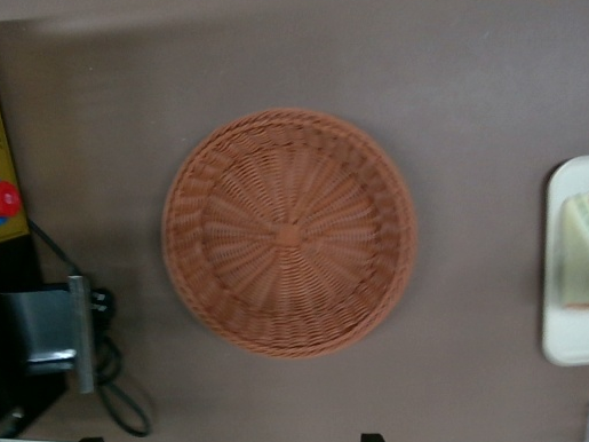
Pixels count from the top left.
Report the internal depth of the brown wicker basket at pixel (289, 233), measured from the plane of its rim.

4.4 cm

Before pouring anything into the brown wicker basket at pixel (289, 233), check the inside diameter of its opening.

27.4 cm

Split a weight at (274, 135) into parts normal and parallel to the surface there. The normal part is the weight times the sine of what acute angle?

30°

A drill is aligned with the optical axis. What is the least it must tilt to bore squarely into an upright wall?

80°

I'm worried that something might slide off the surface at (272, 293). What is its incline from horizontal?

1°

